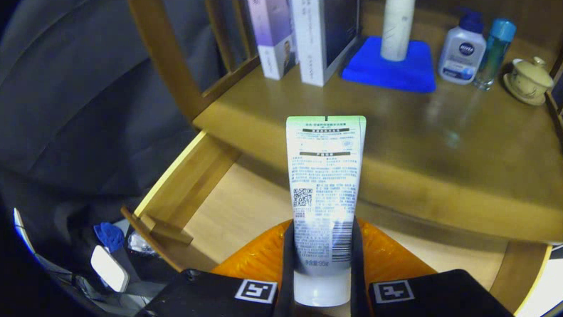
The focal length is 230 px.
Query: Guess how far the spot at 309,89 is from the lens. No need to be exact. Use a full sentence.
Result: Looking through the camera, the spot at 309,89 is about 305 mm away.
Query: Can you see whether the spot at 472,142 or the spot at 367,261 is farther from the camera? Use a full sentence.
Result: Of the pair the spot at 472,142 and the spot at 367,261, the one farther out is the spot at 472,142.
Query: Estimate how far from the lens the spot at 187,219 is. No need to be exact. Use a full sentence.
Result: The spot at 187,219 appears at a camera distance of 348 mm.
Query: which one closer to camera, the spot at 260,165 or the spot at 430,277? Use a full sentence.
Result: Comparing how far the spot at 260,165 and the spot at 430,277 are from the camera, the nearer is the spot at 430,277.
